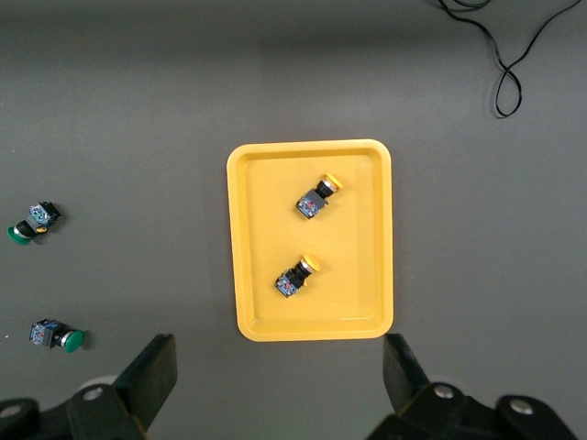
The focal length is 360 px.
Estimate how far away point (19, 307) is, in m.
0.647
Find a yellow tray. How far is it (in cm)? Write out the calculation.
Location: (345, 302)
Edge pixels: (308, 142), (315, 339)
Apparent size = √((315 - 308)² + (339 - 142)²) = 197 px
Real size ≈ 33.2 cm
Depth = focal length · real size / apparent size = 360 · 33.2 / 197 = 60.7 cm
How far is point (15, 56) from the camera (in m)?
0.599
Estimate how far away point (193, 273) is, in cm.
63.0
